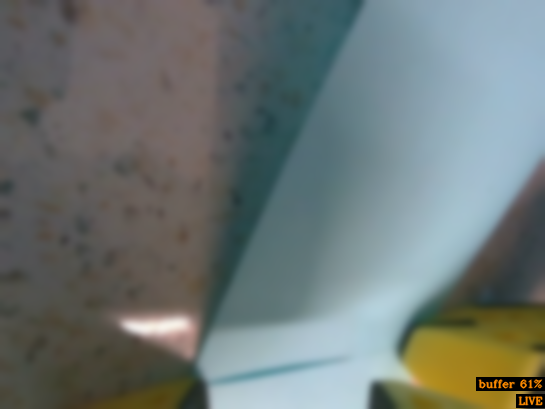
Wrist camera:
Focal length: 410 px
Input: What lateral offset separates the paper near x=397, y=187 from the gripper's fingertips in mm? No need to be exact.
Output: right by 28 mm
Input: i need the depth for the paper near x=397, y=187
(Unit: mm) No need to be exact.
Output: about 107 mm
